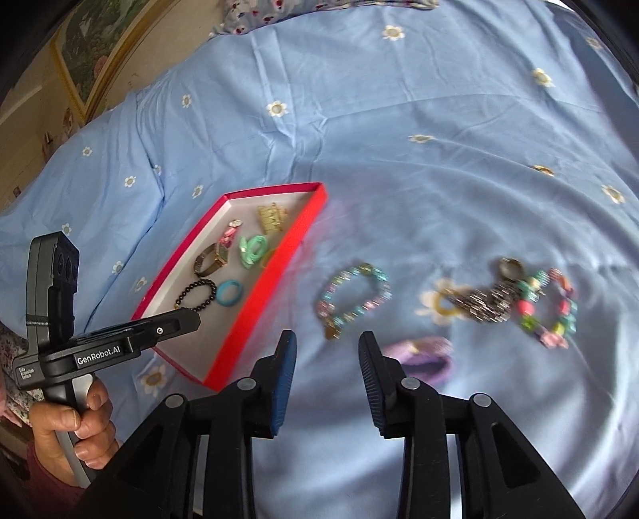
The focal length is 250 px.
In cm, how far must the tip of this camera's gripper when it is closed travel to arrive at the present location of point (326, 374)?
5.6

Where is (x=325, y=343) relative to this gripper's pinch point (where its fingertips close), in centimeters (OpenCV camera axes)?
(-0.1, 1.9, 6.2)

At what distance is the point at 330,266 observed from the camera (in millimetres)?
251

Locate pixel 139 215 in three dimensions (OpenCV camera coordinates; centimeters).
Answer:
(-62.2, -19.7, 63.9)

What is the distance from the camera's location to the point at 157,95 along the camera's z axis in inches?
20.64

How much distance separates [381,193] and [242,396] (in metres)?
0.288

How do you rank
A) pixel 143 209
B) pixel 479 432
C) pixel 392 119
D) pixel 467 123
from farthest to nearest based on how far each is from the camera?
pixel 143 209
pixel 392 119
pixel 467 123
pixel 479 432

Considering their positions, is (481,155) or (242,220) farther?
(242,220)

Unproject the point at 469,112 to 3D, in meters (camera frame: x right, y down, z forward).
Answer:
(0.263, -0.293, 0.318)

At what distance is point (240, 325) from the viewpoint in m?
0.214

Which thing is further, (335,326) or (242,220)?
(242,220)

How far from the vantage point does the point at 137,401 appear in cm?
23.3

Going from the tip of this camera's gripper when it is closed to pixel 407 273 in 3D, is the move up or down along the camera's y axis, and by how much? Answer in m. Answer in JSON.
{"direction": "up", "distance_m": 0.037}

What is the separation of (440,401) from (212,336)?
243 millimetres

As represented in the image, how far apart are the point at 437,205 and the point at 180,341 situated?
0.341 meters

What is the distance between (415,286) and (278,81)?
1.809 feet

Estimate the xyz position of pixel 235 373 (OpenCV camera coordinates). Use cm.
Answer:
(-8.2, 9.2, 20.4)

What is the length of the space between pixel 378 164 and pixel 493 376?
0.312 meters

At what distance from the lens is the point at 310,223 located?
30.9 cm

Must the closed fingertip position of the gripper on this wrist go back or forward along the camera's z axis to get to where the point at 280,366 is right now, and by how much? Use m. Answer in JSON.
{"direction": "back", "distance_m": 0.040}

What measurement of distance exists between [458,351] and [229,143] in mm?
653

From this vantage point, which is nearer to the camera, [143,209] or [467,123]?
[467,123]

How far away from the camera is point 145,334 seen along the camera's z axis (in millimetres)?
134

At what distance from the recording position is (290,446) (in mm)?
138

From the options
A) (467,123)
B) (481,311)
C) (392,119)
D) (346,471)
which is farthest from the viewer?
(392,119)

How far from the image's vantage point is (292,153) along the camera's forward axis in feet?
1.624

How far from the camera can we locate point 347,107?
1.413ft
